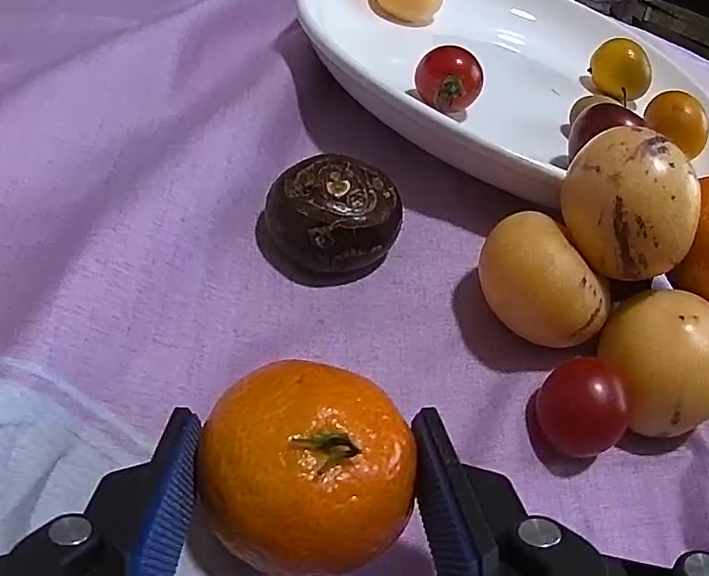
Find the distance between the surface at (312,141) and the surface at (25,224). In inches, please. roughly 4.6 in
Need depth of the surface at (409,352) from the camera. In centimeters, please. I'd estimate 16.7 cm.
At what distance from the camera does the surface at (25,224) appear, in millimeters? About 166 mm from the camera.
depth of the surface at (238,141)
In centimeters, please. Around 19.8 cm.
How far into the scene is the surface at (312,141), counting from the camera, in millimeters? Maybe 227 mm.
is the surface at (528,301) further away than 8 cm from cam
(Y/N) Y
